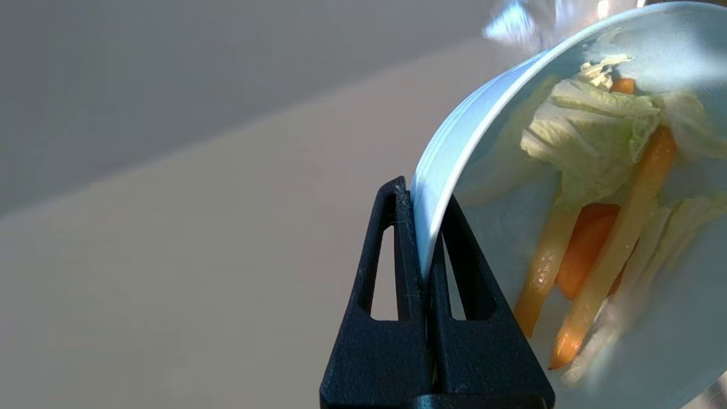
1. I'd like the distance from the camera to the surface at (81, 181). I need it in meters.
0.192 m.
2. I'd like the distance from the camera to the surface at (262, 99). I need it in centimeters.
25.4 cm.
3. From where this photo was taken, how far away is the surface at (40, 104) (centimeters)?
19.1 cm.
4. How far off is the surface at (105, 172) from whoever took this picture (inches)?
7.8 in.
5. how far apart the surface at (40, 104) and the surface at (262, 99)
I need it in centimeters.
10.6 cm.
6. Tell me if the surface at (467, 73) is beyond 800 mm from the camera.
No.
